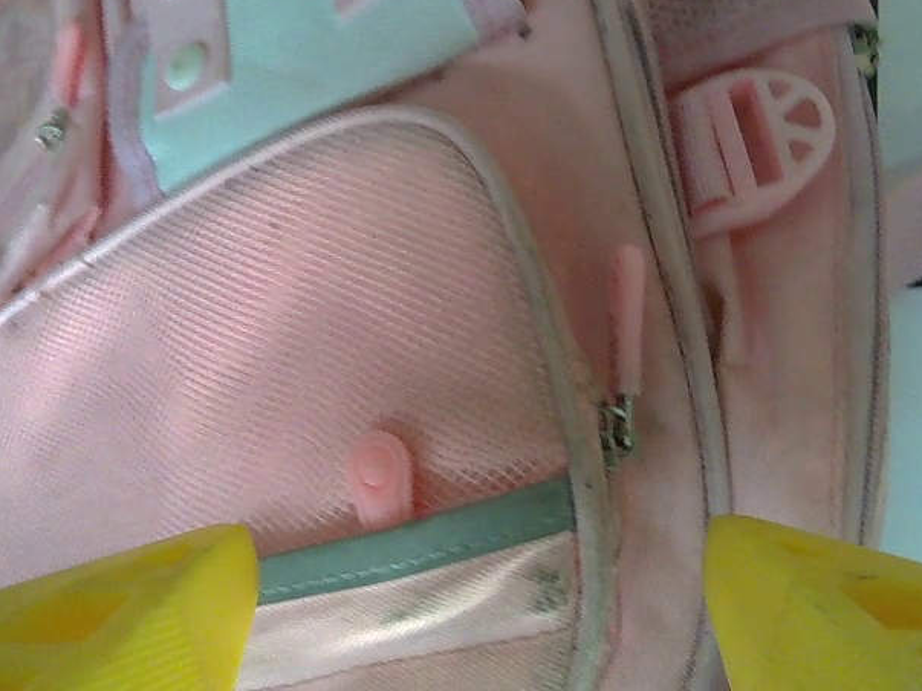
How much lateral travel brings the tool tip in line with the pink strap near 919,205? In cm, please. right by 12.0
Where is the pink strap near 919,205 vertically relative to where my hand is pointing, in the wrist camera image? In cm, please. up by 3.1
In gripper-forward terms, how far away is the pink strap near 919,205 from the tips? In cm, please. 9.0
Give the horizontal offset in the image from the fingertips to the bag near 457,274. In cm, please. left by 0.3
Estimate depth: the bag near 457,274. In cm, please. 11.8
